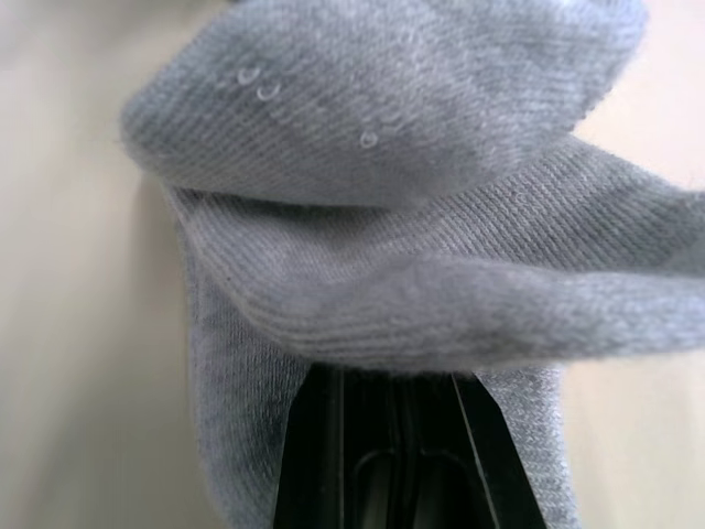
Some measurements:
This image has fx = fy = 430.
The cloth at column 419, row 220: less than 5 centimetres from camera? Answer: no
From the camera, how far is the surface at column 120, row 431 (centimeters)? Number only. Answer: 8.5
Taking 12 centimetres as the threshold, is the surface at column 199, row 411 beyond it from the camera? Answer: no
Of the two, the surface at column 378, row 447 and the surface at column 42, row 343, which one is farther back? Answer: surface at column 42, row 343
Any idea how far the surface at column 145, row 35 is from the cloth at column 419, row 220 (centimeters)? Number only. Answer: 11.6
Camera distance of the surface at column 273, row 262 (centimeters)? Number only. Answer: 7.6
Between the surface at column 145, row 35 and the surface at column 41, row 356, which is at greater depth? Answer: surface at column 145, row 35
